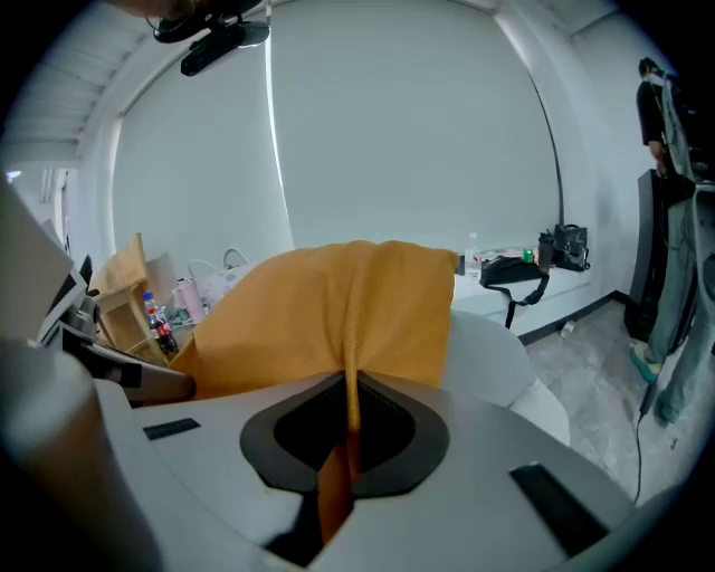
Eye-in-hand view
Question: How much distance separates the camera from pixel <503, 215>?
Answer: ~68.1 cm

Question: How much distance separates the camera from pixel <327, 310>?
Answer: ~13.0 cm

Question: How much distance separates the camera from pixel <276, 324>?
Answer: ~13.0 cm

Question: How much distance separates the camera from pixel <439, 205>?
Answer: ~67.7 cm

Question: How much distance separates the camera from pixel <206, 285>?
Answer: ~65.6 cm

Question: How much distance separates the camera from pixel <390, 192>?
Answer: ~66.2 cm

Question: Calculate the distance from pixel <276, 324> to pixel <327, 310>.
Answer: ~4.6 cm

